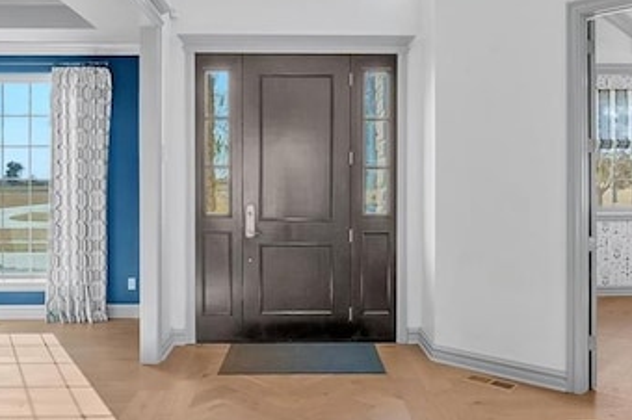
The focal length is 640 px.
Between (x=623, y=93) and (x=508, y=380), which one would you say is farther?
(x=623, y=93)

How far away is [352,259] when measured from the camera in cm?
520

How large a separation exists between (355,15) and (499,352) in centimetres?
269

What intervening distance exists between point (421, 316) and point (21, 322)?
3.62 m

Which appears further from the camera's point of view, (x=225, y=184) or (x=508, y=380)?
(x=225, y=184)

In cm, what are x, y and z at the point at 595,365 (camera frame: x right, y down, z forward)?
(174, 96, 412)

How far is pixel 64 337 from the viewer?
5.39 m

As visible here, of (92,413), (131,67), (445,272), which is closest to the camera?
(92,413)

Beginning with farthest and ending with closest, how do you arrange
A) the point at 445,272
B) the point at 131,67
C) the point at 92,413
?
1. the point at 131,67
2. the point at 445,272
3. the point at 92,413

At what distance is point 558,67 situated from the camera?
3997mm

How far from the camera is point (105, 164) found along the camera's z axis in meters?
5.85

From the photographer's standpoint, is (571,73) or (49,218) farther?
(49,218)

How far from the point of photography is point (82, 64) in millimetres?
5861

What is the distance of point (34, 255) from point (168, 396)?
2940 millimetres

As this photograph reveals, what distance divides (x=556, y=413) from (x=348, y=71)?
2852 millimetres

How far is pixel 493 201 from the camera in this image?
4319 mm

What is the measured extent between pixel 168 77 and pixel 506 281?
2.84 metres

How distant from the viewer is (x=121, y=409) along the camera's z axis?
376 centimetres

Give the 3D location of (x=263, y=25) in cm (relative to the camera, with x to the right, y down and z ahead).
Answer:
(-42, -145, 493)

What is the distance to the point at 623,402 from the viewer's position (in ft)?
12.7

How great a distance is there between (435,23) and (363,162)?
1.25 meters

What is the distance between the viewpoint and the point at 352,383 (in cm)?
421

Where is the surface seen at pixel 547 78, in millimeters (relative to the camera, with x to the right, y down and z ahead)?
(1467, -837, 4044)
